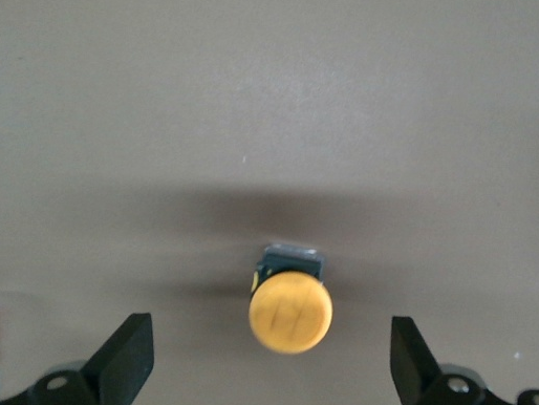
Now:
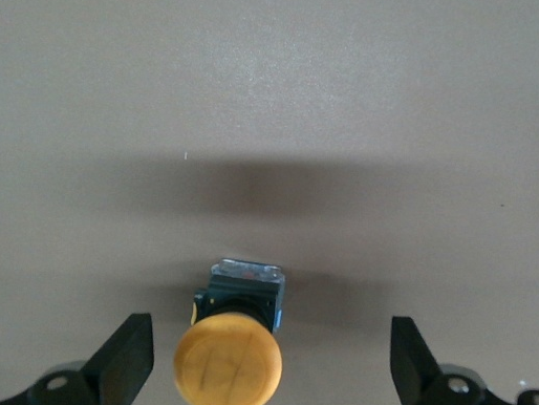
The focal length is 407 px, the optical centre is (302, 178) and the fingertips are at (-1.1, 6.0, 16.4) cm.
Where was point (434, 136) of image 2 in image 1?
[443, 148]
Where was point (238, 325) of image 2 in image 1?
[301, 278]
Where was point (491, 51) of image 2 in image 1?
[489, 81]
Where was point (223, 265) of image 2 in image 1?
[273, 248]
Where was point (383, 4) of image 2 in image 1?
[401, 42]
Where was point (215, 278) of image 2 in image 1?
[269, 256]
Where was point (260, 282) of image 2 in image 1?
[305, 260]
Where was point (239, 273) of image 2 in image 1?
[287, 253]
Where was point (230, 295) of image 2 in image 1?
[284, 267]
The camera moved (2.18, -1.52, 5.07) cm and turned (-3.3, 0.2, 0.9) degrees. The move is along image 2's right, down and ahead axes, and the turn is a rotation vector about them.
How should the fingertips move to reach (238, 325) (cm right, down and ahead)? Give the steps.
In image 1: (301, 278)
Lens distortion: small
With the camera's turn undone = (301, 278) rotated by (3.3, -0.2, -0.9) degrees = (301, 253)
Disparity in y = 253 - 325 = -72 px
Pixels from centre = 253 - 178 = 75 px
Depth = (focal length * move down - pixels from centre * move ahead) / disparity = (407 * (-1.52) - 75 * 5.07) / (-72) = (-618.64 - 380.25) / (-72) = -998.89 / (-72) = 13.9 cm
Right of the camera = (x - centre x) * depth / focal length = (238 - 302) * 13.9 / 407 = -2.2 cm
Down from the camera = (y - centre y) * depth / focal length = (325 - 178) * 13.9 / 407 = 5.0 cm
Offset = (right, down, depth) - fingertips = (-2.2, 5.0, 13.9) - (-1.1, 6.0, 16.4) = (-1.1, -1.0, -2.5) cm
Between the fingers? maybe
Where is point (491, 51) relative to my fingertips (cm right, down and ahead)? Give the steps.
In image 1: (489, 81)
Lens distortion: small
With the camera's turn undone = (489, 81) rotated by (3.3, -0.2, -0.9) degrees = (488, 53)
Disparity in x = 488 - 491 = -3 px, too small to triangulate
Estimated depth: about 21.1 cm
Right of the camera = (x - centre x) * depth / focal length = (491 - 302) * 21.1 / 407 = 9.8 cm
Down from the camera = (y - centre y) * depth / focal length = (51 - 178) * 21.1 / 407 = -6.6 cm
Offset = (right, down, depth) - fingertips = (9.8, -6.6, 21.1) - (-1.1, 6.0, 16.4) = (10.9, -12.6, 4.7) cm
Between the fingers? no
